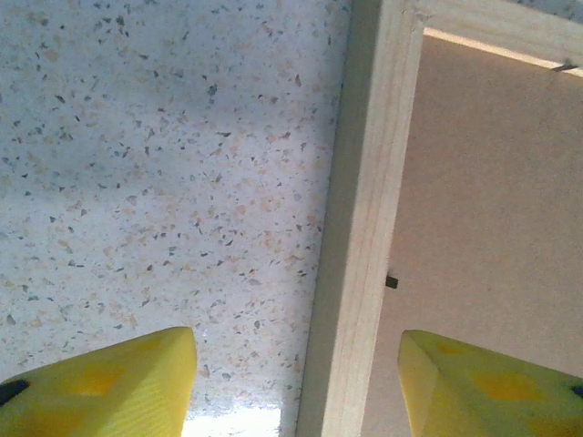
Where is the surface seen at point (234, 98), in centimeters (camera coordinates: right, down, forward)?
(-2.2, -4.5, 13.4)

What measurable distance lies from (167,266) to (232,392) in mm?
64

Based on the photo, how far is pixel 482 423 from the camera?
0.055 meters

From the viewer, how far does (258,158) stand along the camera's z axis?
0.141 meters

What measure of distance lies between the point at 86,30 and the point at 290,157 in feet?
0.271

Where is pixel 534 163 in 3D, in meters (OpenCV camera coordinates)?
(0.123, -0.028, 0.179)

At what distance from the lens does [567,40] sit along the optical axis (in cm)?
15.5

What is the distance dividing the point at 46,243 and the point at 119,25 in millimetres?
81

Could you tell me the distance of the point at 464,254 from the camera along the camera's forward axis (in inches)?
6.91

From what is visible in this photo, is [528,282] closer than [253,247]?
No

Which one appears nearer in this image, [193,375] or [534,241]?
[193,375]

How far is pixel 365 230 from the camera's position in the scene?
132 millimetres

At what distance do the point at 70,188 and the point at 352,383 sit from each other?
0.424 ft

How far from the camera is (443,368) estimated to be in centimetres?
6.9

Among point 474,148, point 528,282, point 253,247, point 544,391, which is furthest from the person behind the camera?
point 528,282

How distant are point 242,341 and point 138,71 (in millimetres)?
113

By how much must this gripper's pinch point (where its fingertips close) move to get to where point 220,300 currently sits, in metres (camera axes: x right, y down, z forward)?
(-0.030, 0.000, 0.052)

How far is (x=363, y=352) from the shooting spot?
0.141 meters

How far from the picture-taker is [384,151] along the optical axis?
12.8cm

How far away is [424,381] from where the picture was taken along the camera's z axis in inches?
3.03

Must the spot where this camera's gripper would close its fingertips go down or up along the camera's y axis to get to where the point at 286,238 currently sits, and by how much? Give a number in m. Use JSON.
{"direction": "up", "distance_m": 0.025}

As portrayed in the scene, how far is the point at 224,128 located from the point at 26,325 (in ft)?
0.334

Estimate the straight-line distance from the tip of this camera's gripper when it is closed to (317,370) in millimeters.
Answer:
65

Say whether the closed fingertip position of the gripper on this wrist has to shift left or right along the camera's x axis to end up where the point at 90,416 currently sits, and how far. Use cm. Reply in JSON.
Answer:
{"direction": "left", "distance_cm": 3.2}

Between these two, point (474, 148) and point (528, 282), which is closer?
point (474, 148)

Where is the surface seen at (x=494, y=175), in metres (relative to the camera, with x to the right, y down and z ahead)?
(0.100, -0.021, 0.173)

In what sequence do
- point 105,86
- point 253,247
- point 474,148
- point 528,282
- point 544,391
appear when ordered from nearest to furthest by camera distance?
point 544,391 < point 105,86 < point 253,247 < point 474,148 < point 528,282
